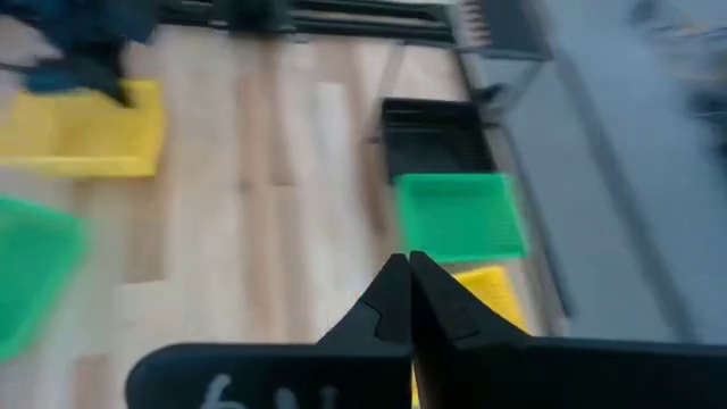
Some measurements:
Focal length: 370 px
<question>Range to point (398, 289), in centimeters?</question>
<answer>8.0cm</answer>
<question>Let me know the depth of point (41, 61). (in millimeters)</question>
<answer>350mm</answer>
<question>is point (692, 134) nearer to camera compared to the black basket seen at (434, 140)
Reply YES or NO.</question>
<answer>NO</answer>
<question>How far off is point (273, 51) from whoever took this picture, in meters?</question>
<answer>0.611m</answer>
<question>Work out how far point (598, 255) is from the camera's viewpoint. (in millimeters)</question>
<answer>1708mm</answer>
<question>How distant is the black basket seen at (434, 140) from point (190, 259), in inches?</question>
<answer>14.8in</answer>
